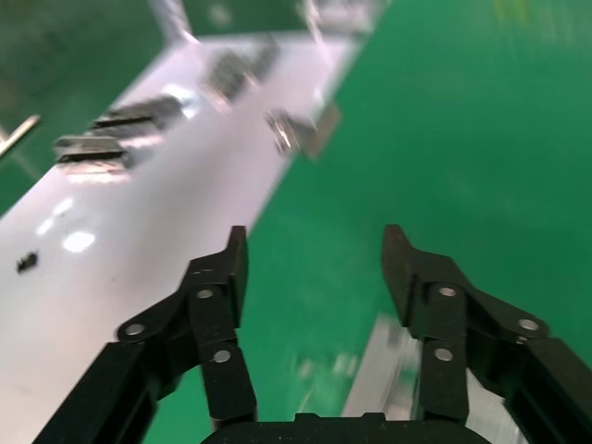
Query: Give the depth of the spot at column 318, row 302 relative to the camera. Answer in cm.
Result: 30.2 centimeters
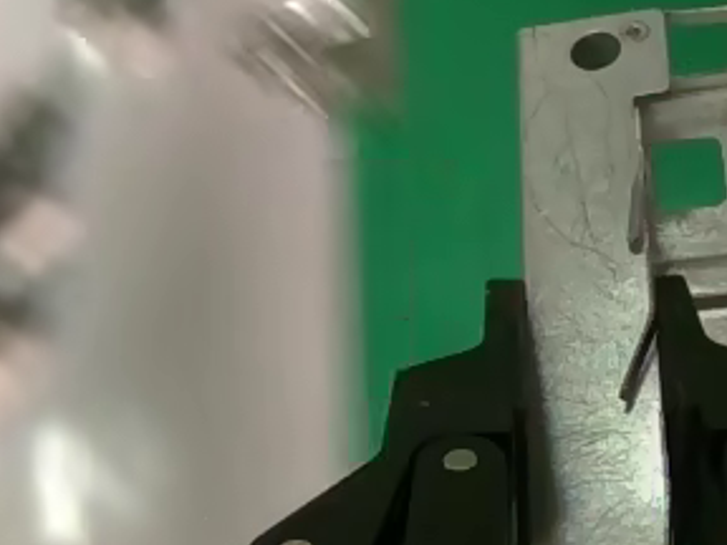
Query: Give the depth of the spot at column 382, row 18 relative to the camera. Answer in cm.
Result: 40.4 centimeters
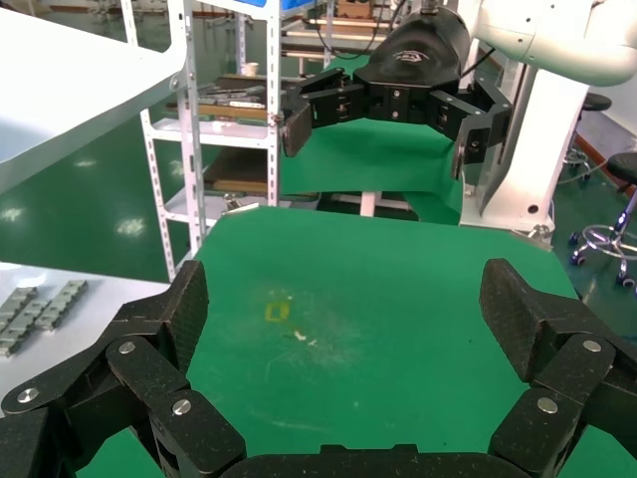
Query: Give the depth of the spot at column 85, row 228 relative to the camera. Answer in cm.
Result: 233.0 centimeters
